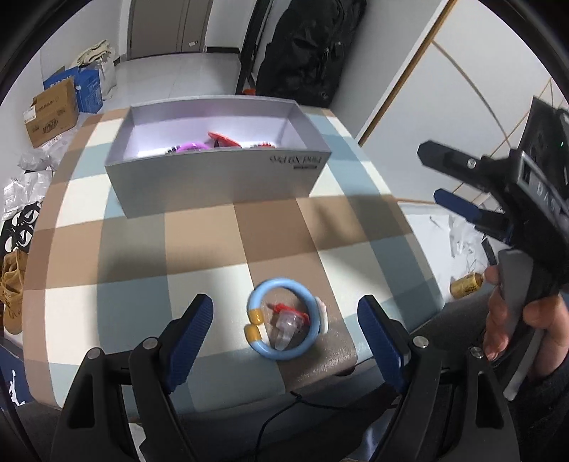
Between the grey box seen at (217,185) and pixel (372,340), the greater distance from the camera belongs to the grey box seen at (217,185).
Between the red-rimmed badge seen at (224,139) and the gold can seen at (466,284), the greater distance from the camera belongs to the gold can.
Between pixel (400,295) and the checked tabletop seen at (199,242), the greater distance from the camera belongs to pixel (400,295).
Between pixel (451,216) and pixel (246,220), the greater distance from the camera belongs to pixel (451,216).
